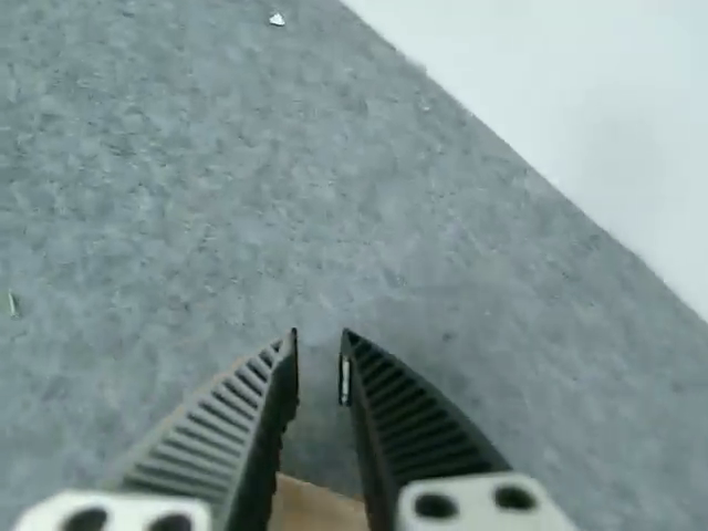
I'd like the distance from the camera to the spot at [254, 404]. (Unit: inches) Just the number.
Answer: 3.8
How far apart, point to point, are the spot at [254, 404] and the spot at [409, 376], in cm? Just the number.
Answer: 3.2
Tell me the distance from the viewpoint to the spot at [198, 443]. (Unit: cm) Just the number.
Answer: 8.7
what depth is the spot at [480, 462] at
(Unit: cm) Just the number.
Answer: 8.2
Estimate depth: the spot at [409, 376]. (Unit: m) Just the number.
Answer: 0.106
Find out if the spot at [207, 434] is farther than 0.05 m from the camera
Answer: yes
